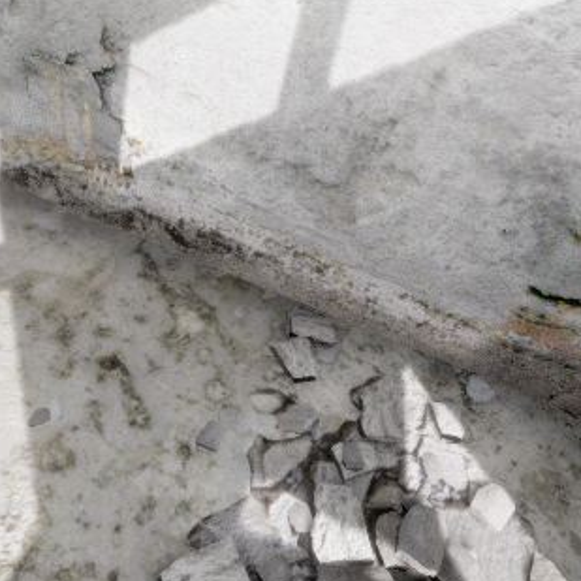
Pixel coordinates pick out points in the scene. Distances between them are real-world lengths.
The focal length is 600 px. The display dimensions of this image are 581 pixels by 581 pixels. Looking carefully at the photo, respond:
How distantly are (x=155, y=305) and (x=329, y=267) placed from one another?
3.80 ft

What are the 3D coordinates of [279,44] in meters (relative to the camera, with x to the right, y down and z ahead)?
(-0.06, -1.39, 3.17)

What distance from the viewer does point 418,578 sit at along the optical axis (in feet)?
10.4

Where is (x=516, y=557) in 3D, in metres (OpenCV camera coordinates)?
(1.14, 1.29, 3.36)

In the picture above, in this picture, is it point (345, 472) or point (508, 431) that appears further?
point (508, 431)

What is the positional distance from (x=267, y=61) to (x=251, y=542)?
96.2 inches

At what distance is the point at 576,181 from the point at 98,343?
9.33ft

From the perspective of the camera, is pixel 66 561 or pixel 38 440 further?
pixel 38 440

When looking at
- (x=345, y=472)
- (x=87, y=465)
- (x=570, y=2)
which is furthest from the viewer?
(x=345, y=472)

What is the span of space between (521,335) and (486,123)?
4.79 ft

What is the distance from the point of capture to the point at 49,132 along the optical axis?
405cm

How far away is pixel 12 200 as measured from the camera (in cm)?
436

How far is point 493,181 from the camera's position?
3307 mm

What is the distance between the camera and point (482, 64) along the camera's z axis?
2919 millimetres

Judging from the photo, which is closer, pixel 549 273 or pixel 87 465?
pixel 87 465

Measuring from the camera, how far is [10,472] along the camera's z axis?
3056 millimetres

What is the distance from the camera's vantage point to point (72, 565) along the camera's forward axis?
2.86 metres

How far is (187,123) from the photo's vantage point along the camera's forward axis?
12.0 feet

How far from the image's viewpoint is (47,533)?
9.58 ft

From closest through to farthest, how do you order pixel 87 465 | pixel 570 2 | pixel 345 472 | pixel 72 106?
pixel 570 2 → pixel 87 465 → pixel 345 472 → pixel 72 106

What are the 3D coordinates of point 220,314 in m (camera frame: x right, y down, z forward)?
(-0.45, 0.12, 4.05)

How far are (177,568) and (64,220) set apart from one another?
250 cm

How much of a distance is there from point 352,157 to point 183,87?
1122 mm
